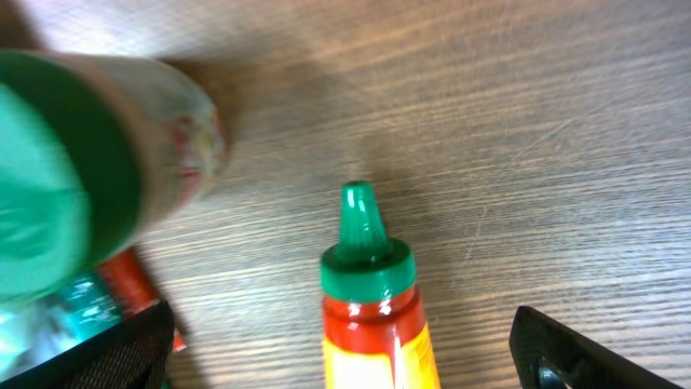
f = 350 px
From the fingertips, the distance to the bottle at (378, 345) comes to 0.04 m.
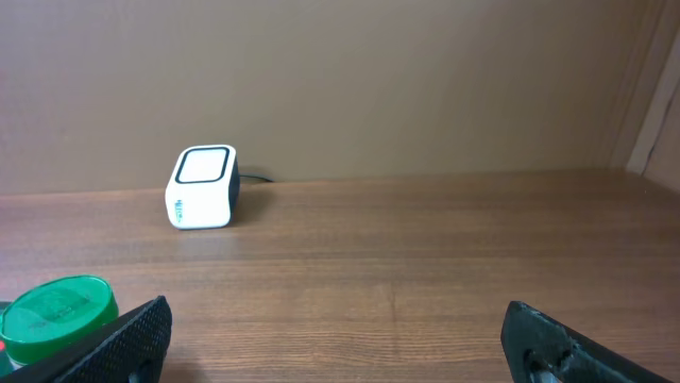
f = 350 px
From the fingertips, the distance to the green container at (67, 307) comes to 0.25 m.
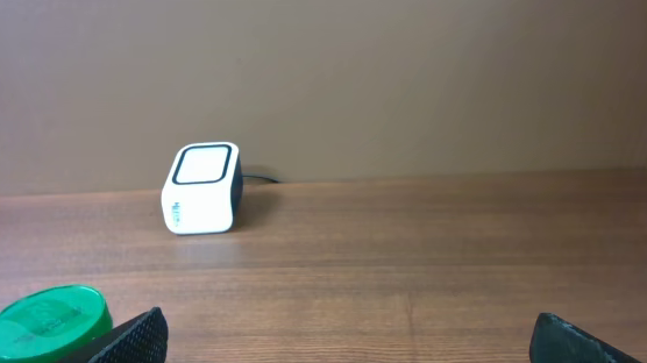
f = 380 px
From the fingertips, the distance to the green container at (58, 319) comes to 0.25 m.
